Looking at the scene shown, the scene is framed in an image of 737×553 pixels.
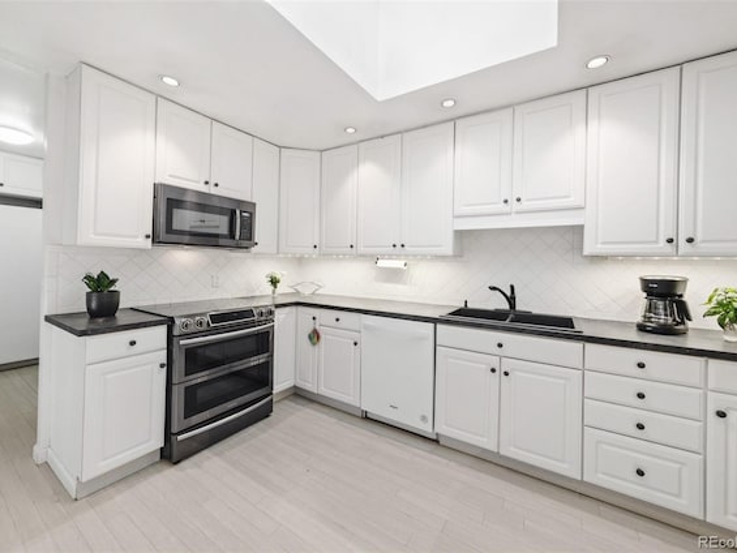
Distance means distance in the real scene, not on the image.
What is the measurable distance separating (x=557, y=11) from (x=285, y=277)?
3202 millimetres

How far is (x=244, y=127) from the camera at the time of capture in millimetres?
2940

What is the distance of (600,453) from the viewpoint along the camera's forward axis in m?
1.89

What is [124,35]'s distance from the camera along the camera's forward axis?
1.77m

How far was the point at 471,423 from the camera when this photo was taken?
232 cm

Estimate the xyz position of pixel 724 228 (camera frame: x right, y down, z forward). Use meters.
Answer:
(1.91, -0.26, 1.84)

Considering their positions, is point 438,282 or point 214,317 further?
point 438,282

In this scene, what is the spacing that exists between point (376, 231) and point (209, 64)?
1734 mm

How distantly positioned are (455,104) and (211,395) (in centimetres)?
273

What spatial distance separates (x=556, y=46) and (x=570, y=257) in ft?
4.56

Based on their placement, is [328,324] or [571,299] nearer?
[571,299]

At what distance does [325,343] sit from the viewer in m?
3.05

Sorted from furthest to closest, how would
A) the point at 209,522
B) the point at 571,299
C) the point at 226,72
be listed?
the point at 571,299 > the point at 226,72 > the point at 209,522

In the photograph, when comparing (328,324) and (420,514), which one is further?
(328,324)

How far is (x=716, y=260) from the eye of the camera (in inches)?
82.5

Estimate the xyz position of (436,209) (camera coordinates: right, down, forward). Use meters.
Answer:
(0.55, -0.55, 2.77)

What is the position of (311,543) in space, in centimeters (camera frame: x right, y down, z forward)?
(-28, 128, 161)

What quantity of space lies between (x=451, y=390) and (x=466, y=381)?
5.2 inches

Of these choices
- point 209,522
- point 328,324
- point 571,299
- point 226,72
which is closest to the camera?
point 209,522

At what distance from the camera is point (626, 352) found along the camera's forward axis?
182 cm

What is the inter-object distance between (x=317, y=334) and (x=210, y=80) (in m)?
2.09

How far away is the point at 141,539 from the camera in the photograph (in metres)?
1.60

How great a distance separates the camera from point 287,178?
3452 mm
